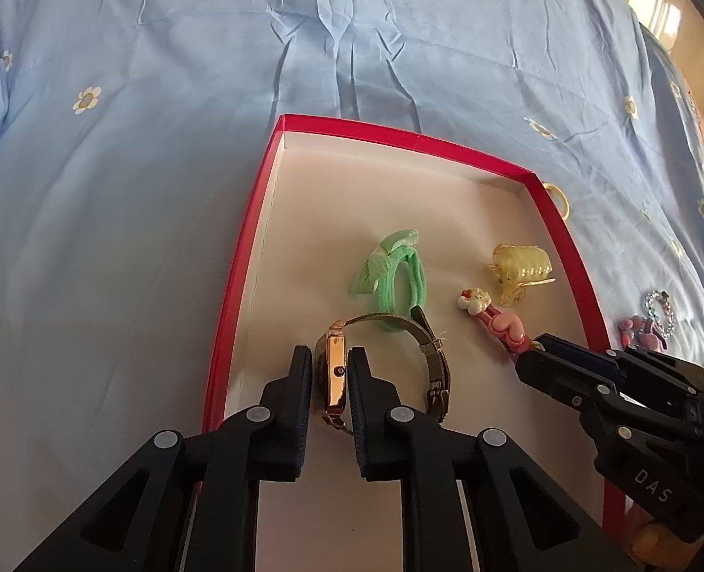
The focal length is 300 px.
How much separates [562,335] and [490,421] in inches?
3.28

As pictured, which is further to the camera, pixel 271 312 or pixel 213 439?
pixel 271 312

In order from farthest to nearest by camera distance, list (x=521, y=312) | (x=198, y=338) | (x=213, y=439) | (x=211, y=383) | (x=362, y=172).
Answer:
(x=362, y=172) → (x=521, y=312) → (x=198, y=338) → (x=211, y=383) → (x=213, y=439)

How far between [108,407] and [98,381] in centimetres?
1.6

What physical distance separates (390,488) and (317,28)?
41.5 cm

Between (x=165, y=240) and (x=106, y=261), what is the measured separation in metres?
0.046

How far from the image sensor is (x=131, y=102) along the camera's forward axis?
0.226 meters

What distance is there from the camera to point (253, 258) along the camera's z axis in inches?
5.51

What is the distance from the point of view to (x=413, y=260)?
15.9 centimetres

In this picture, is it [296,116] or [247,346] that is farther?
[296,116]

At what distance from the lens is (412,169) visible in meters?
0.209

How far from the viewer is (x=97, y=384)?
0.342 ft

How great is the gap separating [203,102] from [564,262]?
355 mm

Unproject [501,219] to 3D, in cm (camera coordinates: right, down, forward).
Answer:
(11.3, -4.9, 20.6)

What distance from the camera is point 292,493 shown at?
10.0 centimetres

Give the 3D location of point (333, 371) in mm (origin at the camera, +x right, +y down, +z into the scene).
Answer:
(-6, 31, 106)

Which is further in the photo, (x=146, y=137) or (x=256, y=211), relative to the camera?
(x=146, y=137)

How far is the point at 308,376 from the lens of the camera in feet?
0.335

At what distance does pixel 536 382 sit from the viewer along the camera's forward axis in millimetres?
125

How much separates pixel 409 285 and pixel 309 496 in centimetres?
11.0

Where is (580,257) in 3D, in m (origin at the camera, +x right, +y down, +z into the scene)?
(0.160, -0.018, 0.169)

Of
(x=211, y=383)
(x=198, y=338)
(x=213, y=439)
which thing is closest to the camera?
(x=213, y=439)

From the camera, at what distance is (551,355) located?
0.123 m
